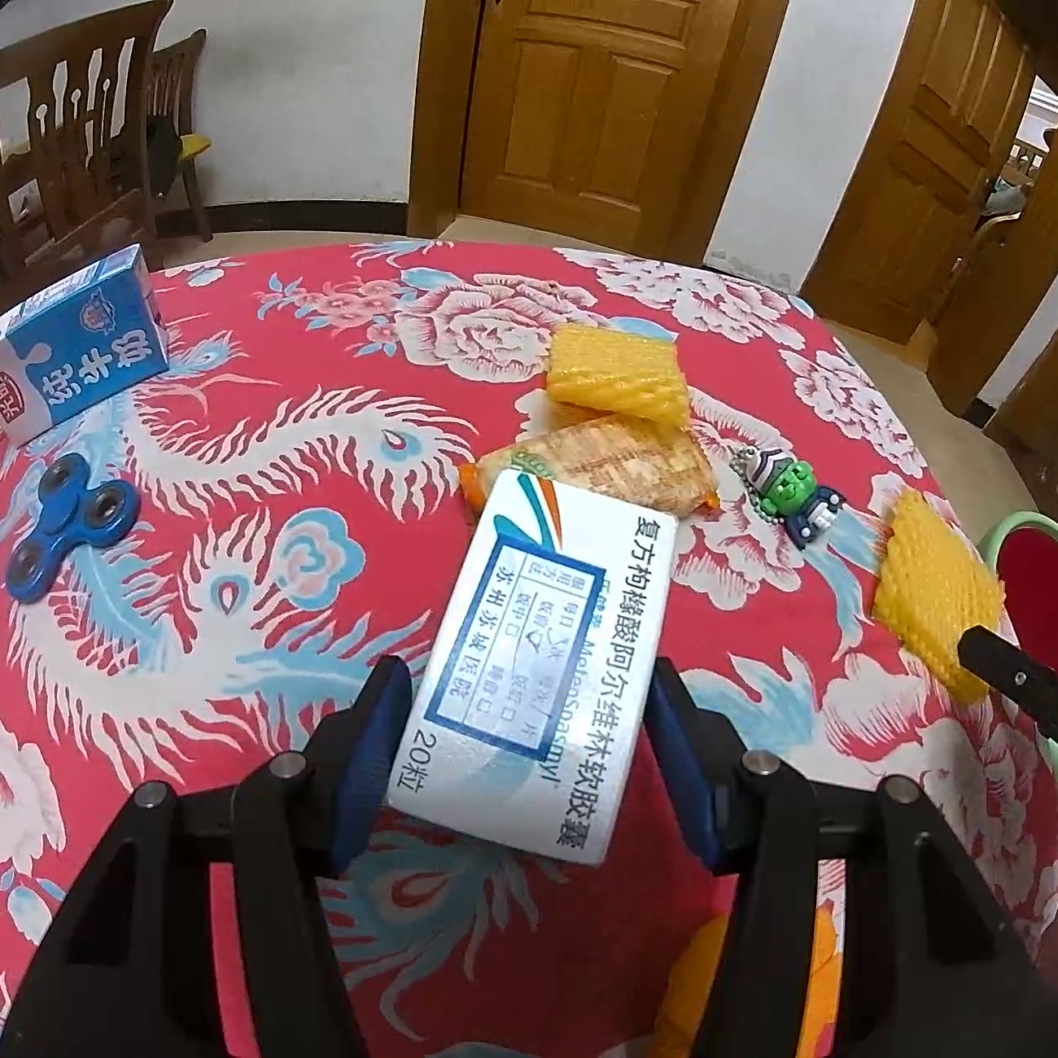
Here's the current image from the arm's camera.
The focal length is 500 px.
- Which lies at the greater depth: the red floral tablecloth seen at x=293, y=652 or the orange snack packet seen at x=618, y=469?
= orange snack packet
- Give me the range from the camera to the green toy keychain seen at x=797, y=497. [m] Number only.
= 0.181
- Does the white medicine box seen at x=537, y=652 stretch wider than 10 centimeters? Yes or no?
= no
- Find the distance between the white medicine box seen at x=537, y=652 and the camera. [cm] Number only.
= 11.0
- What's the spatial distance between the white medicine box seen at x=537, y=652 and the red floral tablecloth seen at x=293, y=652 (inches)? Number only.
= 3.0
